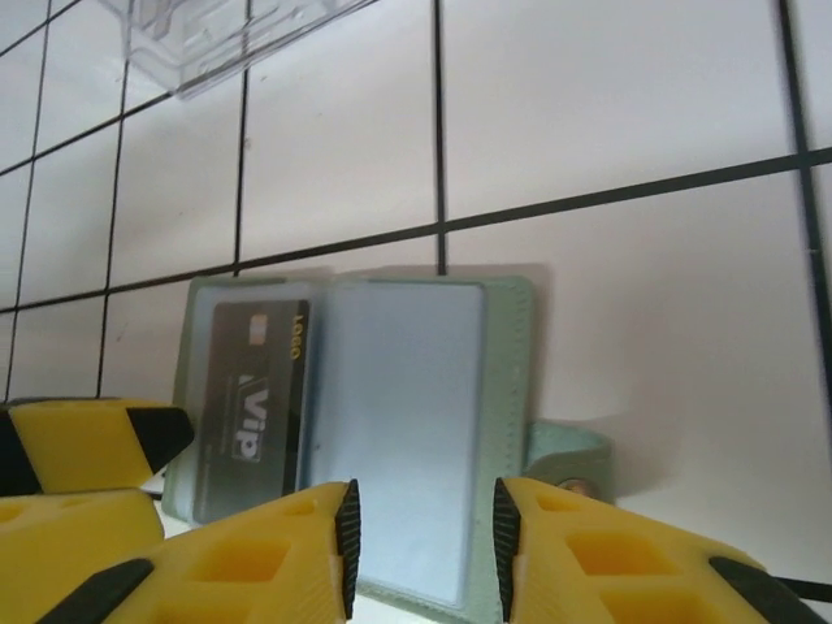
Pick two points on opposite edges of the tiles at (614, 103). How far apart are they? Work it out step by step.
Actual size ~ 9.6 cm
Edges: (447, 108), (781, 99)
Apparent size = sqrt((781 - 447)**2 + (108 - 99)**2) = 334 px
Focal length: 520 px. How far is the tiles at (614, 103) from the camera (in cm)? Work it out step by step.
Depth = focal length * actual size / apparent size = 520 * 9.6 / 334 = 14.9 cm
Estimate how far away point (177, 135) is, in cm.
25.5
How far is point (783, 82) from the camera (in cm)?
12.8
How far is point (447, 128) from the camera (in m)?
0.18
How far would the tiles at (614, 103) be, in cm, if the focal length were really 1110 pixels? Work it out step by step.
Depth = focal length * actual size / apparent size = 1110 * 9.6 / 334 = 31.9 cm
